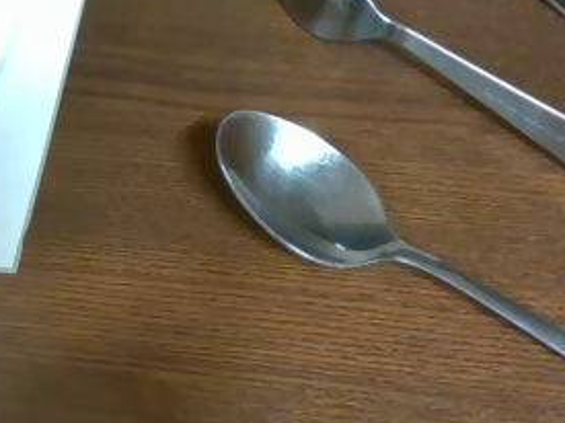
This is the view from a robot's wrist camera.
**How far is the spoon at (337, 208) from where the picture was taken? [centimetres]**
Looks like 22.5 cm.

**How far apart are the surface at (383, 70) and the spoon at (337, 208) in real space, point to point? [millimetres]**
75 mm

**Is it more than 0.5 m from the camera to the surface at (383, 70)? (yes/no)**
no

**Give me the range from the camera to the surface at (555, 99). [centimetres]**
27.5 cm.

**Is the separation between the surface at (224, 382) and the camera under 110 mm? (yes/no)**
no

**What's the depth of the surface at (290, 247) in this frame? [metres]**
Estimated at 0.215 m.

